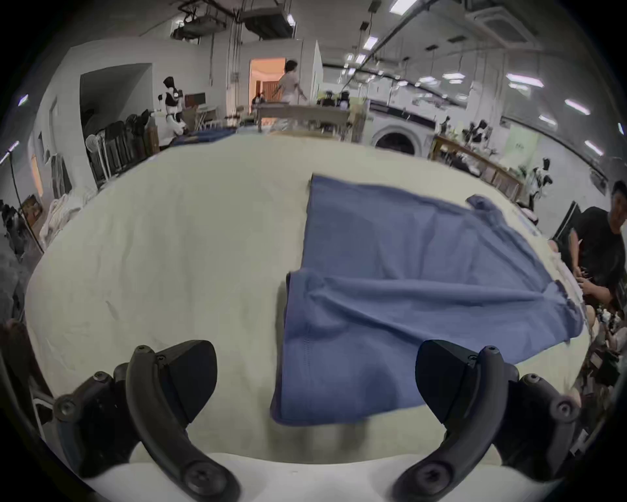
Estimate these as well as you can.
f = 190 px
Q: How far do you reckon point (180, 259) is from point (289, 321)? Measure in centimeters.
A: 15.0 cm
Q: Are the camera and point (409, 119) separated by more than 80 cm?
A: yes
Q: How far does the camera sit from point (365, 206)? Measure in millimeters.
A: 288 mm
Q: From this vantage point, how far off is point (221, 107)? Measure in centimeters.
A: 389.5 cm
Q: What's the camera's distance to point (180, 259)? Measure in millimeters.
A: 183 mm
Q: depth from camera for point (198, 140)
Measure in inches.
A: 23.9 in
